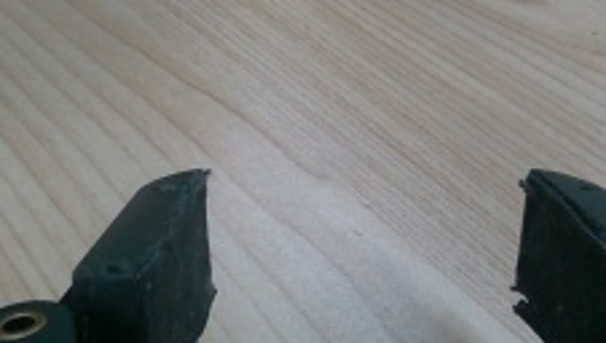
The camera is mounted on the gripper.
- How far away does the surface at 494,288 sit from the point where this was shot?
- Approx. 0.134 m.
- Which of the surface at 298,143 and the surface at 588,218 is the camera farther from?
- The surface at 298,143.
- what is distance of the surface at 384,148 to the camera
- Approx. 0.156 m.
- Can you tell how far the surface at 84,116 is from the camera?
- Approx. 0.166 m.
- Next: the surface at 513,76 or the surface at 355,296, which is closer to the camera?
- The surface at 355,296.
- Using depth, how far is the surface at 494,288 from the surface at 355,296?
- Approx. 0.033 m.
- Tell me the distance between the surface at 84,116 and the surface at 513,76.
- Approx. 0.123 m.
